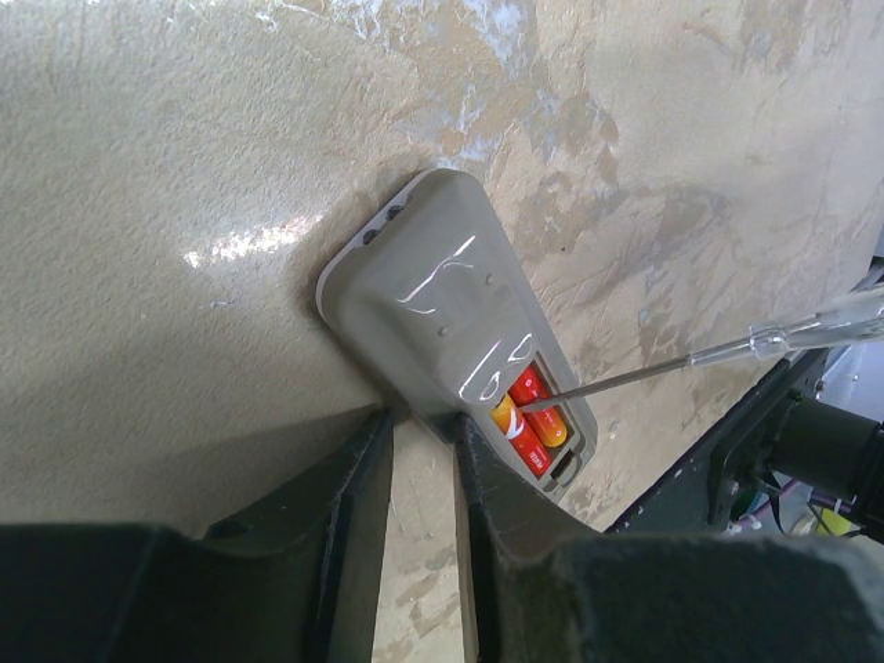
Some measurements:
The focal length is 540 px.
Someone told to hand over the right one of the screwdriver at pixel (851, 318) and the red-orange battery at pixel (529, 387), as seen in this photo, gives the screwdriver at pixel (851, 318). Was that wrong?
no

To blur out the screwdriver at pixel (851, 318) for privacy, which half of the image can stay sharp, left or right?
left

